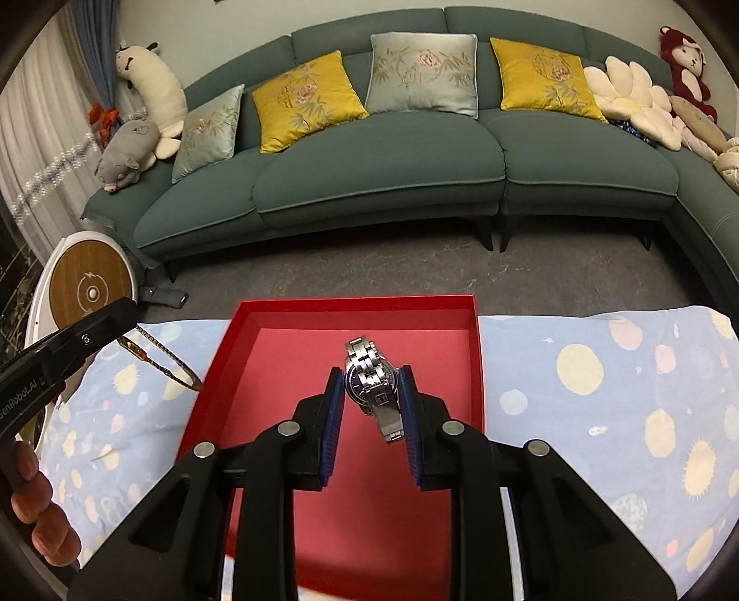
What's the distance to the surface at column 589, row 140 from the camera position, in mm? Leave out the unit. 536
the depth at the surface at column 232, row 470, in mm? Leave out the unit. 63
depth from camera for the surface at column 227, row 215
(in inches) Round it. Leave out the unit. 31
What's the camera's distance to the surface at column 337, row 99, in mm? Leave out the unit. 850
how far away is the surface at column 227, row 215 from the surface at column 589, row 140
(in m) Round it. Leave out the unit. 1.12
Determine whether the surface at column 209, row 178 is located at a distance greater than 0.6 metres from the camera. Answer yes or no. yes
